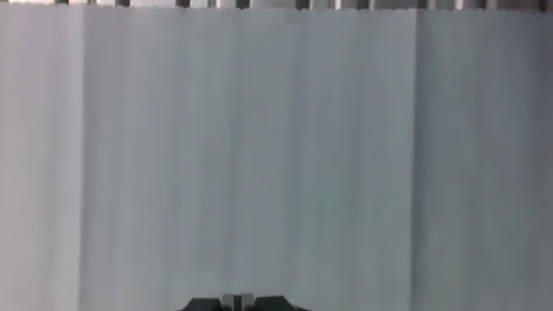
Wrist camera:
Find the distance between pixel (238, 232) and the camera. Answer: about 382 mm
Report the point-to-point distance between pixel (348, 122) and pixel (449, 282). Answer: about 124 mm
Find the distance between pixel (16, 243) and the camera. Answer: about 375 mm
Please report the distance between the lens and pixel (449, 282). Answer: about 389 mm
what depth is pixel (533, 71) at Answer: about 390 mm
Estimate the true distance between pixel (16, 243) and pixel (302, 53). Answer: about 227 mm
